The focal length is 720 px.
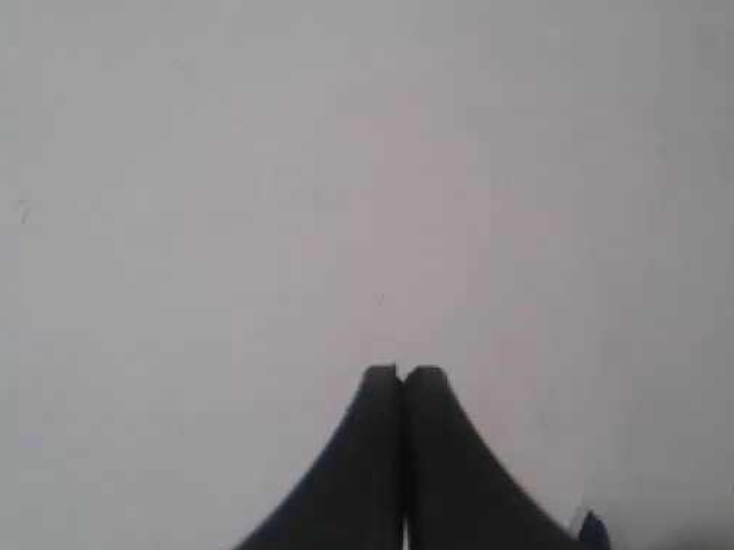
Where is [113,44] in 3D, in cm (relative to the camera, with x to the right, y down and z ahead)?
(-15.3, -14.0, 44.1)

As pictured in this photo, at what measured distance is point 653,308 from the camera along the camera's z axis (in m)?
0.28

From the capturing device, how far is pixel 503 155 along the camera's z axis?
33.3 cm

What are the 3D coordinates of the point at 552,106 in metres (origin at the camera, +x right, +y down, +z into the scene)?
(0.089, -0.081, 0.341)

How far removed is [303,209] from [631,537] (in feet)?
0.64

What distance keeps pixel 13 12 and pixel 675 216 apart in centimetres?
43.3

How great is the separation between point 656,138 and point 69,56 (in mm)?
343

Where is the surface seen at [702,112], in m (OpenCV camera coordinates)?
(0.151, -0.073, 0.319)

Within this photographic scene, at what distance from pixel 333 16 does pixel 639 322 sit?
245 millimetres

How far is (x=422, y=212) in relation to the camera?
327 millimetres

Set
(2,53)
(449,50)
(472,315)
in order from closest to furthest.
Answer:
(472,315) → (449,50) → (2,53)

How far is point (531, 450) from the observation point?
26.4 cm

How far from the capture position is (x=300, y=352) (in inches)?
12.01

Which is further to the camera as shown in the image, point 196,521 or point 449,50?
point 449,50

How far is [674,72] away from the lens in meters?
0.33

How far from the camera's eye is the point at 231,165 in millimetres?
368

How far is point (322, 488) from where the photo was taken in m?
0.08

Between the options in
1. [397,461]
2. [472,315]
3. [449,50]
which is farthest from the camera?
[449,50]

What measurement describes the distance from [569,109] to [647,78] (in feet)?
0.13

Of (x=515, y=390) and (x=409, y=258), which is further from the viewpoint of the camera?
(x=409, y=258)

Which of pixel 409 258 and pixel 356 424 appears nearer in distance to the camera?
pixel 356 424

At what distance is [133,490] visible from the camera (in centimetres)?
29.1
